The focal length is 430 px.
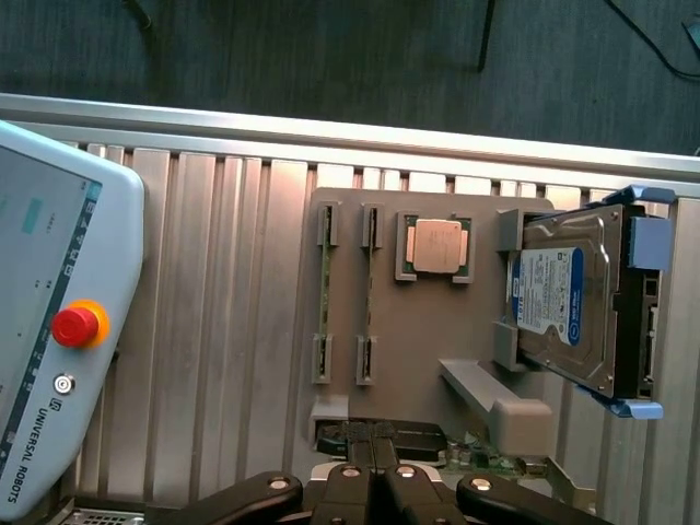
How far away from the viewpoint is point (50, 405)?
333mm

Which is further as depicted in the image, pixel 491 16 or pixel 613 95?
pixel 613 95

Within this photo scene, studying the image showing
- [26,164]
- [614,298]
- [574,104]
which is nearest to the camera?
[614,298]

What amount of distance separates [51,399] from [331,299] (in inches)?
9.19

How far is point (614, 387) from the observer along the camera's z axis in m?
0.220

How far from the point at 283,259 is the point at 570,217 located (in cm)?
22.2

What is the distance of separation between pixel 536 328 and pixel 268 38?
118.3 cm

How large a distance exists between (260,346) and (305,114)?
965mm

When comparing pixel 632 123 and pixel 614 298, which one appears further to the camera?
pixel 632 123

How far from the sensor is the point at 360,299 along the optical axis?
36.5 centimetres

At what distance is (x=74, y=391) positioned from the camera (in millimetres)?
332

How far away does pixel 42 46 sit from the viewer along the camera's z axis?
1.182 m

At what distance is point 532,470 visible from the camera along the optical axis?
29.0 cm

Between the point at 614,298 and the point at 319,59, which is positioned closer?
the point at 614,298

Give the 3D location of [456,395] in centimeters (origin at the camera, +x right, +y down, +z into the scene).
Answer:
(9.2, 10.9, 36.7)

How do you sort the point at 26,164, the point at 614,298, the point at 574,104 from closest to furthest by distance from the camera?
1. the point at 614,298
2. the point at 26,164
3. the point at 574,104

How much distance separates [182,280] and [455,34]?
1176 mm

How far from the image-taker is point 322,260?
36.8cm

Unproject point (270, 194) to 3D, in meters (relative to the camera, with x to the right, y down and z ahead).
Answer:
(-0.068, -0.063, 0.372)

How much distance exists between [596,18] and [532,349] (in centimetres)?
135.4

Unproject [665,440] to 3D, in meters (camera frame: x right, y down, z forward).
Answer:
(0.282, 0.154, 0.380)

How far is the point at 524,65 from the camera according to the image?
1.229m

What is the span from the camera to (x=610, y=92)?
123.7 centimetres
